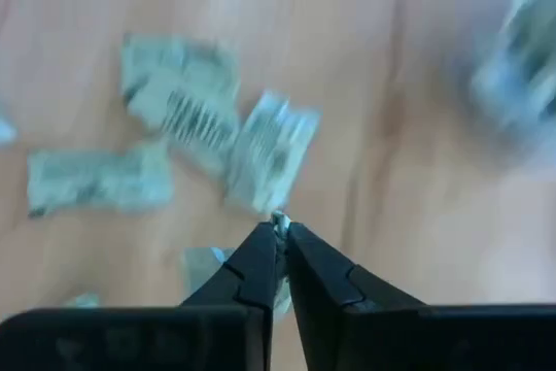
- camera depth of the stray packet @ x=276, y=134: 15 centimeters
- breadth of the stray packet @ x=276, y=134: 3 centimeters
- the stray packet @ x=276, y=134 len: 5 centimeters
